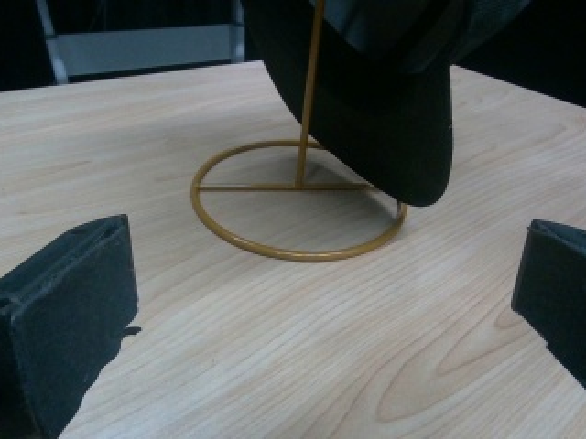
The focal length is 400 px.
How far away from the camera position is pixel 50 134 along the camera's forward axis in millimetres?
352

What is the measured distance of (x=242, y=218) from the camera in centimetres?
27.1

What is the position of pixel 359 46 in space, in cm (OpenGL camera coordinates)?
(4.1, 10.7, -24.5)

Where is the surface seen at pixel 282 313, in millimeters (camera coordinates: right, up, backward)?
(-5, -49, -208)

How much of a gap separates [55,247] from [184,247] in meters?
0.18

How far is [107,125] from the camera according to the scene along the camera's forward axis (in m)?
0.38

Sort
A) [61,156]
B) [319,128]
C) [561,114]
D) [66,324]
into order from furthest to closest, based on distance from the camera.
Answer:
1. [561,114]
2. [61,156]
3. [319,128]
4. [66,324]

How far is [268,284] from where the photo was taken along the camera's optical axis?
224mm

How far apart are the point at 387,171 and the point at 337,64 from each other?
7.5 cm

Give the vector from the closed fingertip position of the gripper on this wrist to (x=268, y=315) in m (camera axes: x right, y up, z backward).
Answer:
(-0.021, -0.042, -0.092)

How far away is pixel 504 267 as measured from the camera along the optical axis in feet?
0.82

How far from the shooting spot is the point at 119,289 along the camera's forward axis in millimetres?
77

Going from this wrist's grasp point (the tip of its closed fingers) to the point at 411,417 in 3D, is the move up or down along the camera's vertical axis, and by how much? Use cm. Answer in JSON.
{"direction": "down", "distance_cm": 7.6}

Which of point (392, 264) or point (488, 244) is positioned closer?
point (392, 264)

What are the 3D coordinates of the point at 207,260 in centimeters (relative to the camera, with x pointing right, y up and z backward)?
(-5.1, -2.4, -23.6)

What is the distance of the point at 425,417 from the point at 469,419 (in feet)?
0.06

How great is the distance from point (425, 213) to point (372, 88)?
103 mm

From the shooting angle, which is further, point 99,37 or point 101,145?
point 99,37

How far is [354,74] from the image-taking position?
0.25m

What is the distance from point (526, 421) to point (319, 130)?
0.21 metres

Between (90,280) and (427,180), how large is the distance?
0.20 m

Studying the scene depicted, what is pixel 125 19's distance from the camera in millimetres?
1768

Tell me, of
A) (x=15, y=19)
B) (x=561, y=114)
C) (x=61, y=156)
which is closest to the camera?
(x=61, y=156)

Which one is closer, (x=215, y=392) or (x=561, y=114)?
(x=215, y=392)

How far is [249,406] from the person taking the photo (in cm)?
16.6

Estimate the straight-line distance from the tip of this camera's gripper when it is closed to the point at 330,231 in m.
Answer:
0.15

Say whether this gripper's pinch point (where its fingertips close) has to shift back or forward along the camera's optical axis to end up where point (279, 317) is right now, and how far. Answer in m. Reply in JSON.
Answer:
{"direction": "forward", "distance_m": 0.092}
